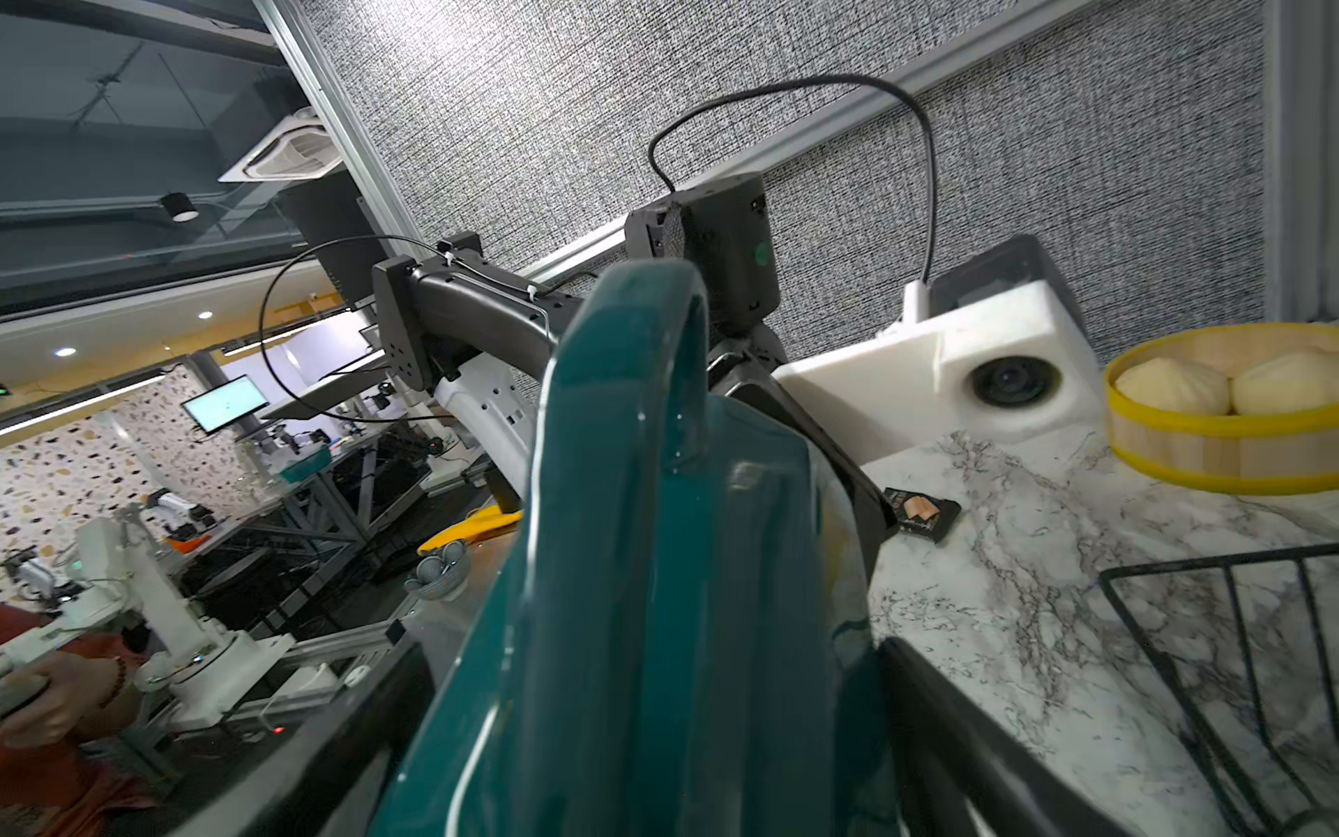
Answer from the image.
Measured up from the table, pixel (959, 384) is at 12.1 in.
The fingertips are 11.8 in off the table.
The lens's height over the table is 14.7 in.
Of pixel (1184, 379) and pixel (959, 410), pixel (959, 410) is higher.
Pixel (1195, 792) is 0.0 in above the table.
